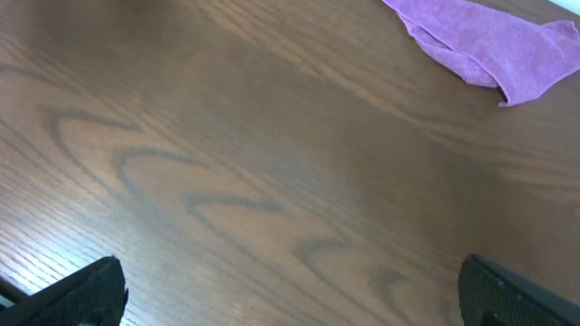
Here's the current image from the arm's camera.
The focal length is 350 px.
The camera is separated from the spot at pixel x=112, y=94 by 16.5 in.
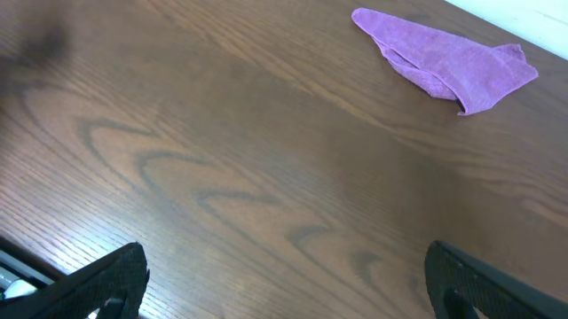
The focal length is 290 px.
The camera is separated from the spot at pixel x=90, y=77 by 16.8 in.
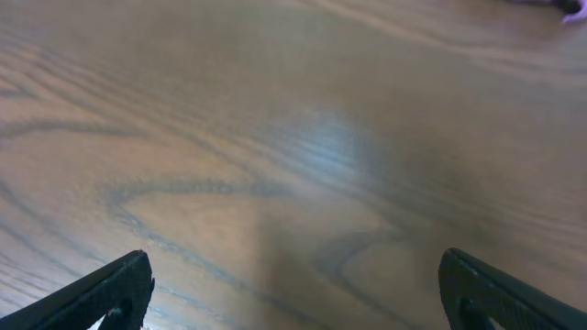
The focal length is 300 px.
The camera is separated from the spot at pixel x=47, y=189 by 7.2 in.
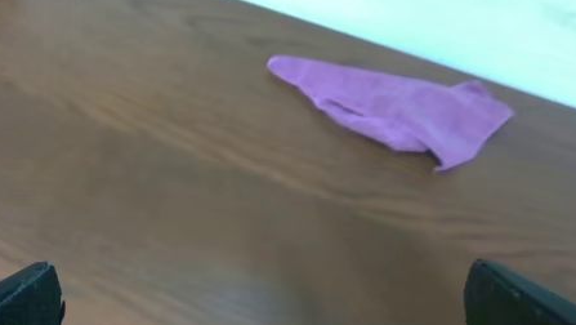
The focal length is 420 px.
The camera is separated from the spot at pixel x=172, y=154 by 17.6 in.
